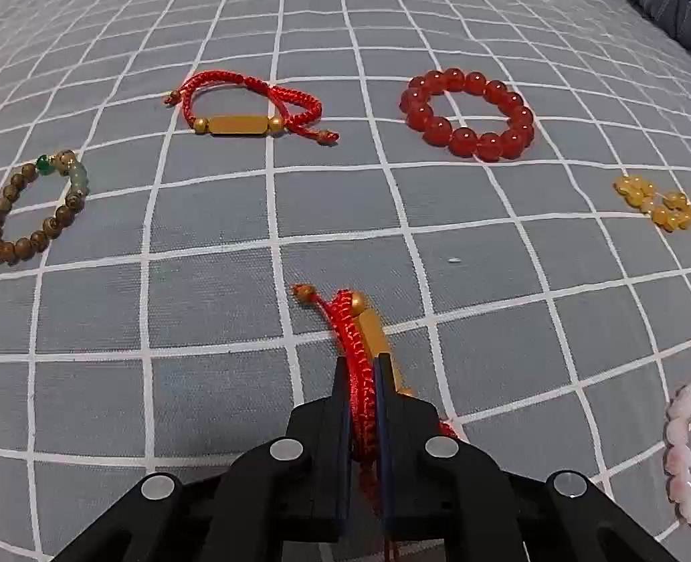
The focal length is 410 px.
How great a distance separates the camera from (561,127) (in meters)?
0.208

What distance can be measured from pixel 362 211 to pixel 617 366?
0.122 m

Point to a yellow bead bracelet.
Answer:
(647, 204)

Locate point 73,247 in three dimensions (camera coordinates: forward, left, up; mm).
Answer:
(143, 112, 13)

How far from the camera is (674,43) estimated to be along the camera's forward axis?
398mm

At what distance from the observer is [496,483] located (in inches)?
2.46

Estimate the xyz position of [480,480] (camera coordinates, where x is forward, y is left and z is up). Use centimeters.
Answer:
(6.4, -2.3, -3.5)

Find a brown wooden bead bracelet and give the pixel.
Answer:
(36, 205)

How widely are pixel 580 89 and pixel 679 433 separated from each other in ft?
0.780

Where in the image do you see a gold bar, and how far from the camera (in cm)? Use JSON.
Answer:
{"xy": [375, 335], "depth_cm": 13.0}

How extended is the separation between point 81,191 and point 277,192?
0.302 feet

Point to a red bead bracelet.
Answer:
(467, 112)

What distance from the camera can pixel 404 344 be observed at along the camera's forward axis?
0.136 meters

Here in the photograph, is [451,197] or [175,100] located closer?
[451,197]

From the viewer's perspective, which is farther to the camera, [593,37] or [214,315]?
[593,37]

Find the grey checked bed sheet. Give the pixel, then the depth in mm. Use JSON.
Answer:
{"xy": [498, 1], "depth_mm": 331}

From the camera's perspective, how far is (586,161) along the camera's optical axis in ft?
0.639

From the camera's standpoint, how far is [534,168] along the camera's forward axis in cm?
18.7

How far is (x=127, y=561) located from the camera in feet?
0.144

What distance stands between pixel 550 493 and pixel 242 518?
0.171ft

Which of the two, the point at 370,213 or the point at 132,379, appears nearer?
the point at 132,379

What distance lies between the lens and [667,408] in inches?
5.03
